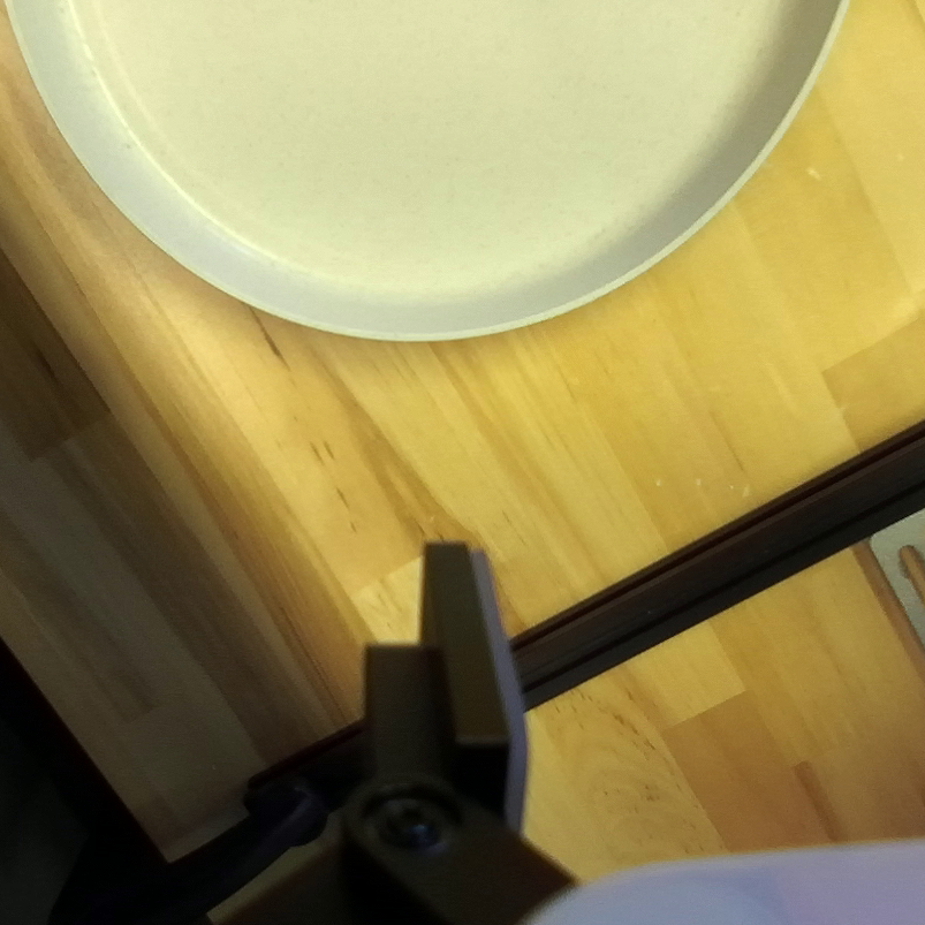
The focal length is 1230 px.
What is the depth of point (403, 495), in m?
0.426
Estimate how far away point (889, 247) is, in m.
0.388
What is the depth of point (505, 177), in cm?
38.4
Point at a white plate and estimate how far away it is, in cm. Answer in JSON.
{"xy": [415, 137], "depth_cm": 38.2}
